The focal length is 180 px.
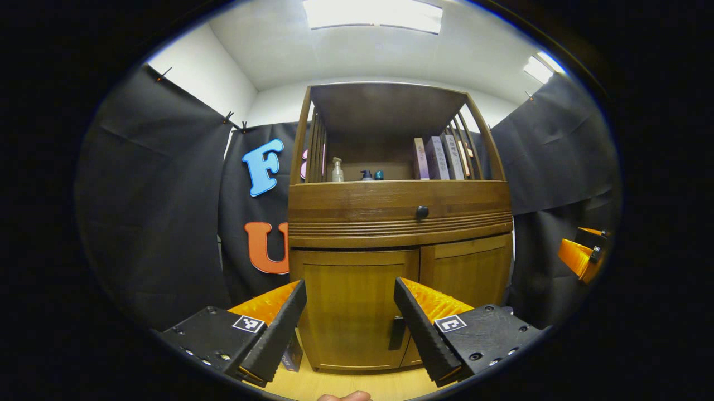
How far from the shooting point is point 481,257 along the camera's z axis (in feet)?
1.027

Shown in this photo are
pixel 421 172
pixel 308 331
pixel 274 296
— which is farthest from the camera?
pixel 421 172

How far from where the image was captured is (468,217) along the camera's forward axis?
32.9cm

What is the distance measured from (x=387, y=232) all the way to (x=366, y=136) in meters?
0.588

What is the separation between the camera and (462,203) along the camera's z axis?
1.101ft

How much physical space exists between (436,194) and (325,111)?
20.94 inches

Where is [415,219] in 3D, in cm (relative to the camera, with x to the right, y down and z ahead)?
(11.6, 3.9, 33.3)

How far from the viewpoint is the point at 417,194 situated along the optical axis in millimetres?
342

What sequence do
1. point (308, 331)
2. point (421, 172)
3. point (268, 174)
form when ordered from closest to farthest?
1. point (308, 331)
2. point (421, 172)
3. point (268, 174)

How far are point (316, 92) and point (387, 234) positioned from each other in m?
0.559

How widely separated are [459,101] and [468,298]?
0.736m

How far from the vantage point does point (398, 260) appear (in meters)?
0.323

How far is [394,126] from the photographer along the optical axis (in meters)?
0.688

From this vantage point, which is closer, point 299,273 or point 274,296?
point 274,296

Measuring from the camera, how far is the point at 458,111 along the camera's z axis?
0.550 m

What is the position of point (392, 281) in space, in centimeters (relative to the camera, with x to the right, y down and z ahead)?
(7.2, 18.0, 31.9)

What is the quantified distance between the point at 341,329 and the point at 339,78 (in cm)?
219.9

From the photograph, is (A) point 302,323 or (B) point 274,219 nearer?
(A) point 302,323

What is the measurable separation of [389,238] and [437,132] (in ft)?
2.164

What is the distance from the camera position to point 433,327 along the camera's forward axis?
0.064 metres

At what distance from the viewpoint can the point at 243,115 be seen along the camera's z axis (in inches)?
52.39

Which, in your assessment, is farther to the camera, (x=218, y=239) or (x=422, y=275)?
(x=218, y=239)

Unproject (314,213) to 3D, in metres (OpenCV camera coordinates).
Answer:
(-0.082, 0.026, 0.339)
